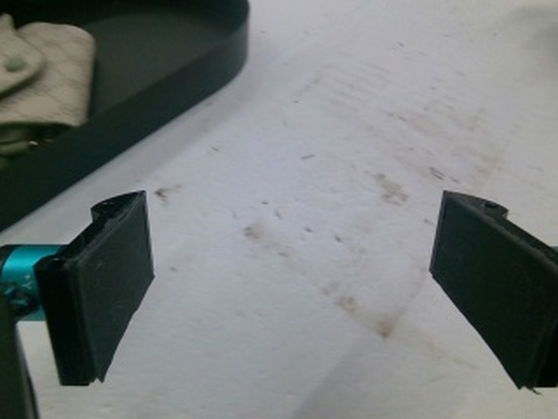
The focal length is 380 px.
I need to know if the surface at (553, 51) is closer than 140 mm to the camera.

No

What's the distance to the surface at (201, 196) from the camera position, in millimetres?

It's 185 mm away.

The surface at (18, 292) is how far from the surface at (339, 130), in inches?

Straight line: 7.6 in.

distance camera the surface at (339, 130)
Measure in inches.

9.0 in or so.

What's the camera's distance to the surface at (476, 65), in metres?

It's roughly 0.295 m from the lens.

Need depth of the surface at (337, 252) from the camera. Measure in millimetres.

Approximately 171 mm.

